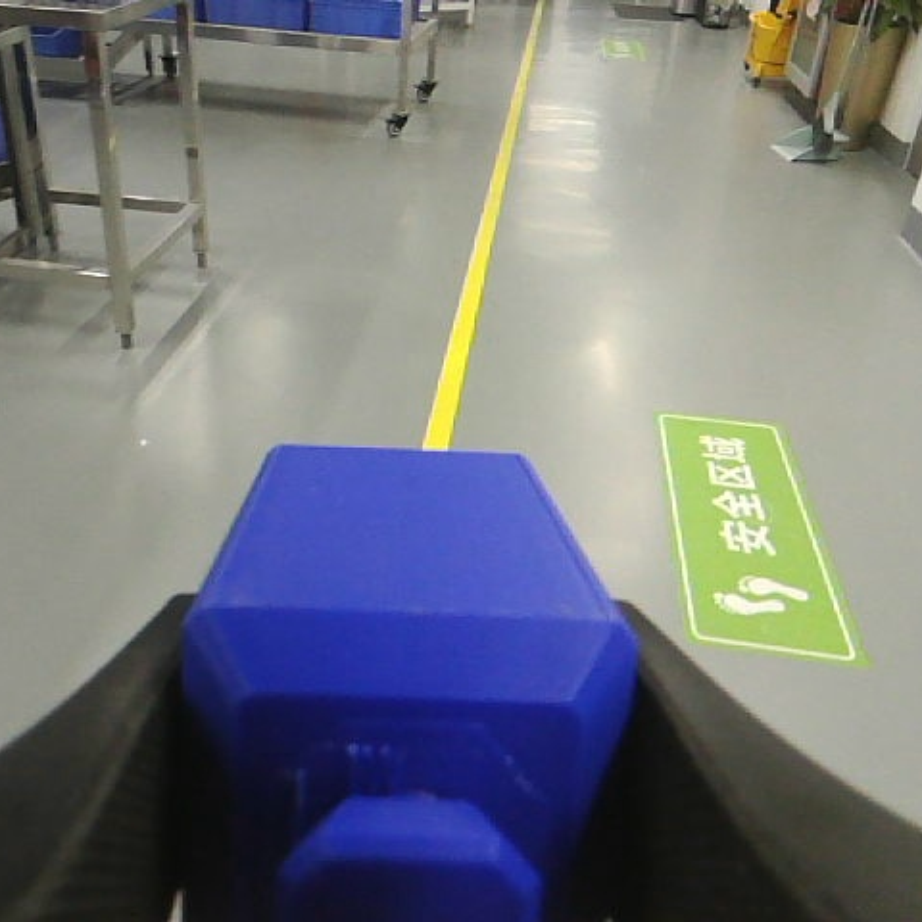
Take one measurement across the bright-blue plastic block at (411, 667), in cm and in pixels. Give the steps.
True span ≈ 4.5 cm
Endpoints: (185, 691), (634, 645)
Span in the image = √((634 - 185)² + (691 - 645)²) = 451 px
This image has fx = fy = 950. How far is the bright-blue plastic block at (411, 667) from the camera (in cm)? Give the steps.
Depth = focal length · true span / span in the image = 950 · 4.5 / 451 = 9.5 cm
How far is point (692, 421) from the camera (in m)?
2.20
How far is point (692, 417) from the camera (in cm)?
221.3
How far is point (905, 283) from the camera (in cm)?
299.6
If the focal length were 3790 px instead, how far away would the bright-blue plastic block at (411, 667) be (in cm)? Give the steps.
Depth = focal length · true span / span in the image = 3790 · 4.5 / 451 = 37.8 cm
